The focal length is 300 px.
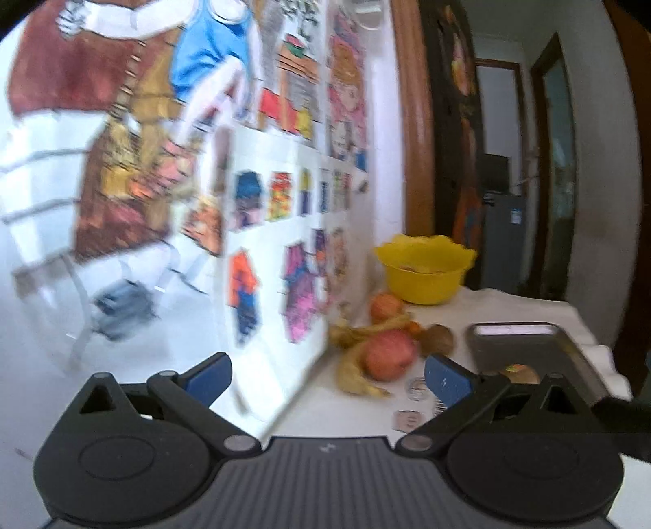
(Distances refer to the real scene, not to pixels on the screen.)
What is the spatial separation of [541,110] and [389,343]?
102.11 inches

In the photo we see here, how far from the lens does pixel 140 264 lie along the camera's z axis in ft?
0.49

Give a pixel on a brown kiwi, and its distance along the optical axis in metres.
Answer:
(437, 339), 0.408 metres

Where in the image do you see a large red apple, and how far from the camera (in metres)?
(389,359), 0.363 metres

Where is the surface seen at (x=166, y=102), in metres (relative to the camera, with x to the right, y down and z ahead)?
(-0.101, -0.112, 0.143)

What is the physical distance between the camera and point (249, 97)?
219mm

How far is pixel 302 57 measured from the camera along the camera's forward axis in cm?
29.1

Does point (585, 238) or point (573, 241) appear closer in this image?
point (585, 238)

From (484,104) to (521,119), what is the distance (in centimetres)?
33.7

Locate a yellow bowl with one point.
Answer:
[425, 267]

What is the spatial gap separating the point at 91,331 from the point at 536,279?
9.091 ft

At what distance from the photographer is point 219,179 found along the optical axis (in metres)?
0.20

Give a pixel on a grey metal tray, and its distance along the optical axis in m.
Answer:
(524, 346), 0.428 m

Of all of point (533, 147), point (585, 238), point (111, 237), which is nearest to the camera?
point (111, 237)

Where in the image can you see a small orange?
(414,327)

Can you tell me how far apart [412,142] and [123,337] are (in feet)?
2.30

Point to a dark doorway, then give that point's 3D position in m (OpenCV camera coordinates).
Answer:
(508, 162), at (1.450, -0.965, 1.989)

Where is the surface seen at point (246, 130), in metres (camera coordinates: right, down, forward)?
(-0.069, -0.127, 0.222)

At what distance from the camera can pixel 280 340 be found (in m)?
0.31

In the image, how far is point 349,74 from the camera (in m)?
0.46

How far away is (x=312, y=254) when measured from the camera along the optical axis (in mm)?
368

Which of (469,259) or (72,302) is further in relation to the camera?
(469,259)

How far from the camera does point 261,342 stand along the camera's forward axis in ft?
0.92
